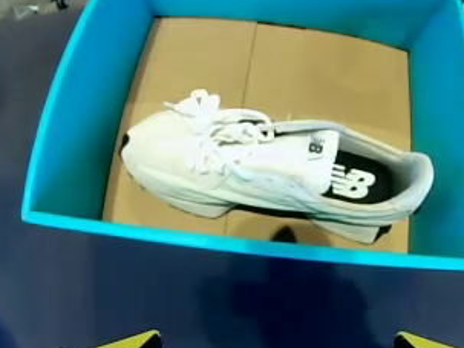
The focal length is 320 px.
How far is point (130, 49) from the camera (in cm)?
31.9
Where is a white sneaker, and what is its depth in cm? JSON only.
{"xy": [207, 158], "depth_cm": 25.9}
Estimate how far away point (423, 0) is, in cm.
27.9
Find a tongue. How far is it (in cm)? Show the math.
Pixel: (303, 157)
Edges: (256, 147), (333, 164)
Size in pixels = sqrt((333 - 256)^2 + (164 - 147)^2) = 79 px
Actual size ≈ 6.2 cm
Depth = focal length * actual size / size in pixels = 320 * 6.2 / 79 = 25.1 cm
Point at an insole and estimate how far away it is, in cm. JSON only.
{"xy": [360, 180], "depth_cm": 31.0}
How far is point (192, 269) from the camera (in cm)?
33.6
